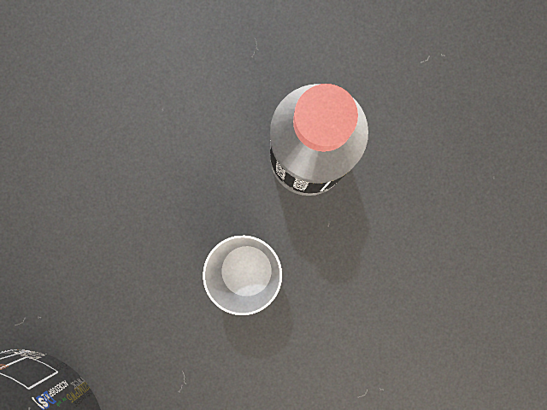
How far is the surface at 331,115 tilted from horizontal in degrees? approximately 0°
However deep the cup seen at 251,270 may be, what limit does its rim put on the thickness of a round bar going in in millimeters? approximately 43mm
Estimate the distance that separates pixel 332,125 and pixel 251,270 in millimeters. approximately 135mm
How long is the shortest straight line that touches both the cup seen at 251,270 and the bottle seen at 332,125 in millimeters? approximately 40mm
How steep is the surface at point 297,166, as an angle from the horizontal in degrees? approximately 59°
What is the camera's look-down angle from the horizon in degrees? approximately 85°
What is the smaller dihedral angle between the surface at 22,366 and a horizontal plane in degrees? approximately 87°
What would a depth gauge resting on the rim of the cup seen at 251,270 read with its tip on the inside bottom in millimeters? approximately 48mm
